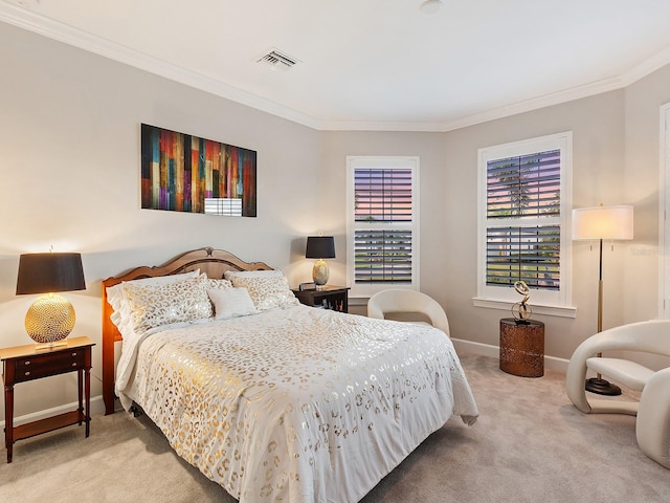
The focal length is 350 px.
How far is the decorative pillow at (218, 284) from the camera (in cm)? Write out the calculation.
Opposite edges: (207, 283), (232, 283)
Actual size ≈ 22.2 cm
Size in the image = 232 - 207 = 25 px
Depth = focal length · actual size / size in the image = 350 · 22.2 / 25 = 310.8 cm
